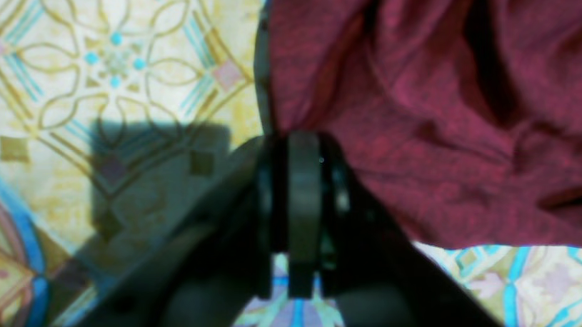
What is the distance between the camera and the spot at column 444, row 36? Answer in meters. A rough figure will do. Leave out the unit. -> 0.12
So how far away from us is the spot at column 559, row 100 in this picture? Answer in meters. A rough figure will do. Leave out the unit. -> 0.13
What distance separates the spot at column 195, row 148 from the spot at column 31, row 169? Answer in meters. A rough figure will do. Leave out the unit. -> 0.05
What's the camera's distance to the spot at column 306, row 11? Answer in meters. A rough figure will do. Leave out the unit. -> 0.11
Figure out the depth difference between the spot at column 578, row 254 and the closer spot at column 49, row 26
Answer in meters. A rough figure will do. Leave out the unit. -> 0.03
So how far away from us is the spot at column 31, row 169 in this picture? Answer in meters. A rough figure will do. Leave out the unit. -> 0.11
